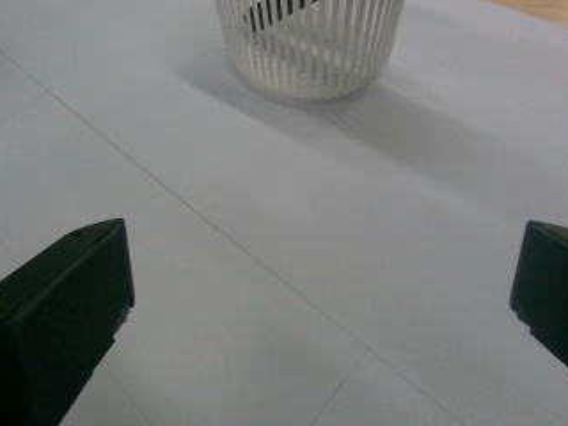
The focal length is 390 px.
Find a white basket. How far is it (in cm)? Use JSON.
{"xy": [309, 47], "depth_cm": 23.6}
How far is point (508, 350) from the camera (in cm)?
18.5
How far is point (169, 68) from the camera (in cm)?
31.1
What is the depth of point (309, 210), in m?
0.233
